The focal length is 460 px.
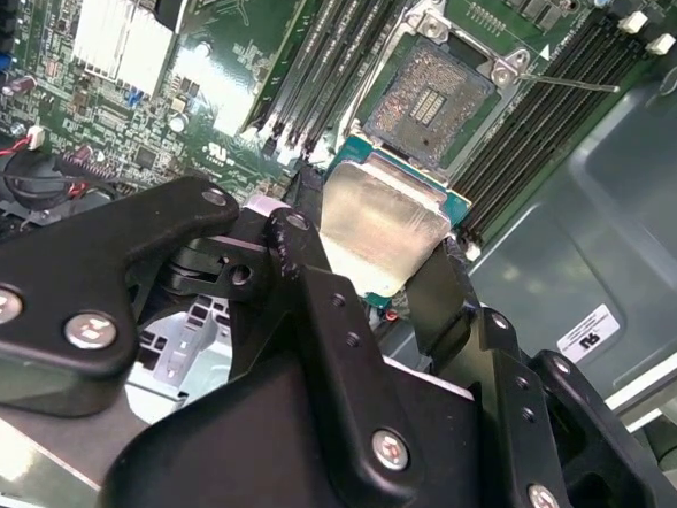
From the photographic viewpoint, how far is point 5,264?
6.2cm

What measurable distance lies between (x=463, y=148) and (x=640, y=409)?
0.16 m

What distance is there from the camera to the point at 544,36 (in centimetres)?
23.4

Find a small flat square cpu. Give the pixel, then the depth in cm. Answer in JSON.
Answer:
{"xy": [375, 210], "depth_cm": 14.1}

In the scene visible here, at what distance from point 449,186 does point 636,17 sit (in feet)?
0.41

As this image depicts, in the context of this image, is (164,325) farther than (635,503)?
Yes

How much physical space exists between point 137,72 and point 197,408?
0.775ft

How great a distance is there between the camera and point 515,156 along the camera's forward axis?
27.1cm

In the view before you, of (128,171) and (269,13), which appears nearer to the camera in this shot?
(269,13)

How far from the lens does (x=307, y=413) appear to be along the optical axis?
69mm

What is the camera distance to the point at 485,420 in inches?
3.31

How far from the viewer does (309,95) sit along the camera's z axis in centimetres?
25.4

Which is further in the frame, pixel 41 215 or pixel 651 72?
pixel 41 215

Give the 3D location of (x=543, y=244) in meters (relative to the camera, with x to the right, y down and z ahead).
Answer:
(0.119, -0.006, 0.262)

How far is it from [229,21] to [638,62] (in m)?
0.22

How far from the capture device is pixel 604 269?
0.21m

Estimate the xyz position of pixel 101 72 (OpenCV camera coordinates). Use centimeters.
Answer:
(-13.0, -10.0, 25.0)

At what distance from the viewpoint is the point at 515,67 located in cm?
24.2
